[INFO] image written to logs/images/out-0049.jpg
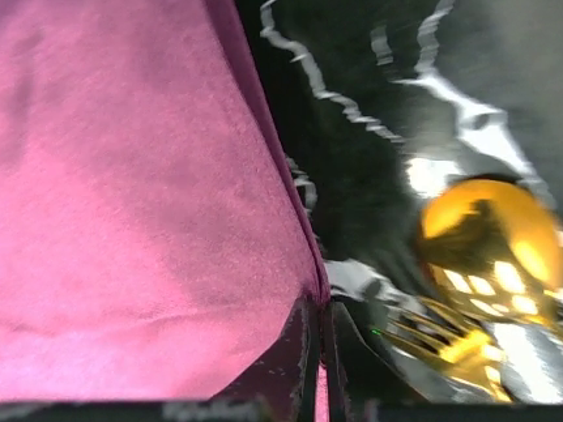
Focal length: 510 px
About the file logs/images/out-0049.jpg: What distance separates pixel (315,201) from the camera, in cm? 15.1 centimeters
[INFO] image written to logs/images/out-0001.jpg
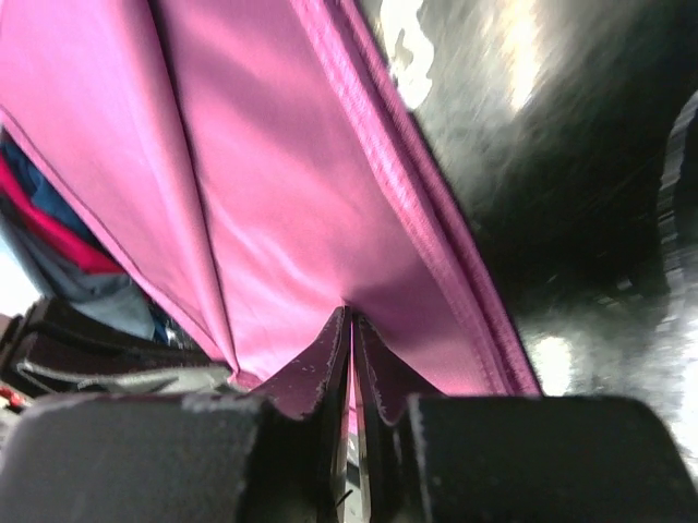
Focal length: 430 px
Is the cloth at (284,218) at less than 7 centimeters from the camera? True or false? false
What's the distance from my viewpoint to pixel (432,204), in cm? 10.0 centimeters
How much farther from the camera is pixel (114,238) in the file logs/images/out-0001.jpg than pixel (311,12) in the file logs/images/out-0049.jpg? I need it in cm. 13.1 centimeters
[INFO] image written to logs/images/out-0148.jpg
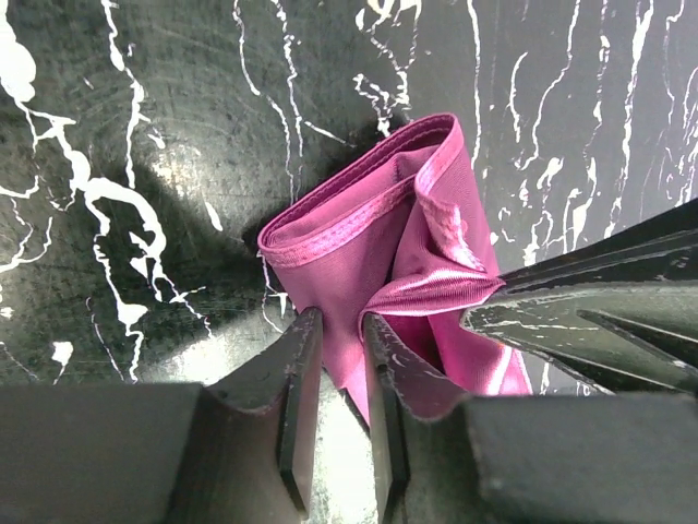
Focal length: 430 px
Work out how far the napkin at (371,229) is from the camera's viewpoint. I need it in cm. 14.2 centimeters
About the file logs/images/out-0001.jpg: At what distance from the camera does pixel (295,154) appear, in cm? 12.0 centimeters
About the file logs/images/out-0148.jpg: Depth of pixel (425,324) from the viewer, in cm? 15.9 centimeters
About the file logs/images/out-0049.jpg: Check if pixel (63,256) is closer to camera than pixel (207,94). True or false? false
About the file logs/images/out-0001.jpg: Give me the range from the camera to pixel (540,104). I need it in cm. 7.0 centimeters
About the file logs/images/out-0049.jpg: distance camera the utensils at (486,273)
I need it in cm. 15.1 centimeters
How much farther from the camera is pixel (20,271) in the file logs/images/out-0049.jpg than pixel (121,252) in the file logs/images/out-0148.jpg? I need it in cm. 4.2 centimeters
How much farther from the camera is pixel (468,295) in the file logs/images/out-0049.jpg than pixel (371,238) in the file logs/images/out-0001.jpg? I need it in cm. 3.5 centimeters
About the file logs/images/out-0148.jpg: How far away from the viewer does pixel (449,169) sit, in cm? 13.8 centimeters
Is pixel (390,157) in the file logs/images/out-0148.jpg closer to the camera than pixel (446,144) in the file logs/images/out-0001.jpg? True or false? false
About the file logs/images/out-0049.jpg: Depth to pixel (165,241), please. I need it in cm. 15.3 centimeters
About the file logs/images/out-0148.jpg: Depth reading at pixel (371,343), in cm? 11.5 centimeters
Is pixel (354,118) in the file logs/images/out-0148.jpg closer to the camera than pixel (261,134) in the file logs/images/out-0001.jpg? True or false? false
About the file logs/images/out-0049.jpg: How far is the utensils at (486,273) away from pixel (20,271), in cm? 14.6 centimeters
